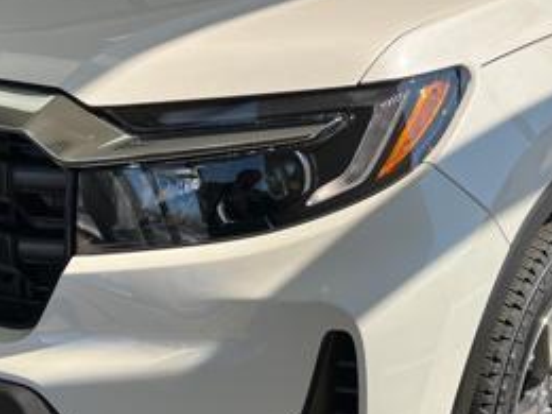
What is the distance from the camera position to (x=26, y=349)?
5.87 ft

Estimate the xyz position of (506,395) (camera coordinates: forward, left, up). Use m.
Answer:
(2.04, -0.43, -0.35)

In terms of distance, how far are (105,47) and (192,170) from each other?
28 cm

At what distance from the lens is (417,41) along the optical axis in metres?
1.85

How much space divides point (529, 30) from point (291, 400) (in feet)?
2.85

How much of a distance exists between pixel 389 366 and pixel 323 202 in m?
0.29

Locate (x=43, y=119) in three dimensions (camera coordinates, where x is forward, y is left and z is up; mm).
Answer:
(1772, 373, 140)

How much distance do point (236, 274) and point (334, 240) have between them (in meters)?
0.16

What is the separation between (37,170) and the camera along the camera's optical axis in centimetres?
180

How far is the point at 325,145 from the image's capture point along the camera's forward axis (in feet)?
5.75

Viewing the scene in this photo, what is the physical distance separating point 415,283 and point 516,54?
1.76 feet

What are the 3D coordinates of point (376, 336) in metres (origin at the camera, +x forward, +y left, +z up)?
(1.74, -0.16, -0.20)

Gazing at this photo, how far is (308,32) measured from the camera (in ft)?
6.15

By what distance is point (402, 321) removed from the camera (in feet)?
5.80

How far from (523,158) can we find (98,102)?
2.56 feet

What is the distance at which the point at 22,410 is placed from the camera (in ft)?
5.76

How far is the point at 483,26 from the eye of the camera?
1.99 m

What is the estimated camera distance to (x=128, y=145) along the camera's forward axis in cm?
174
